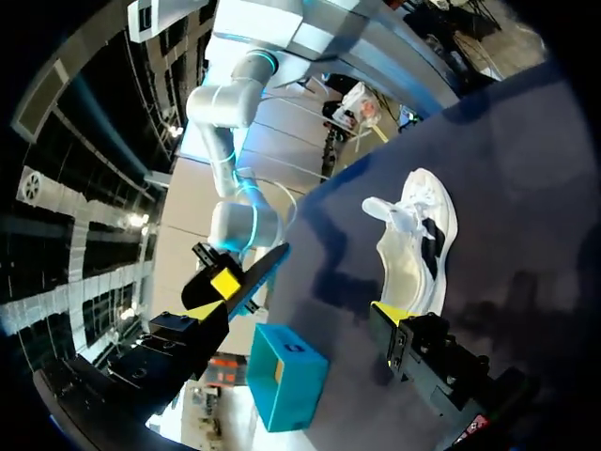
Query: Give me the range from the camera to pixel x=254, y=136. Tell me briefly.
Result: 232 centimetres from the camera.
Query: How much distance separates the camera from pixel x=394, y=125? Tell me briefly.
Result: Maybe 156 centimetres.
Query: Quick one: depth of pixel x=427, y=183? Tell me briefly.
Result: It's roughly 29 centimetres from the lens.
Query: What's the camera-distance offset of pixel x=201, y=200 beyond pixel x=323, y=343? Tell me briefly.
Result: Estimated 150 centimetres.
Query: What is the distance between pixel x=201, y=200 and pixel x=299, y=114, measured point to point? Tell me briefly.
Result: Looks like 184 centimetres.
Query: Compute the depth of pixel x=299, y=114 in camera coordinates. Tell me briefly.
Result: The camera is 257 centimetres from pixel x=299, y=114.
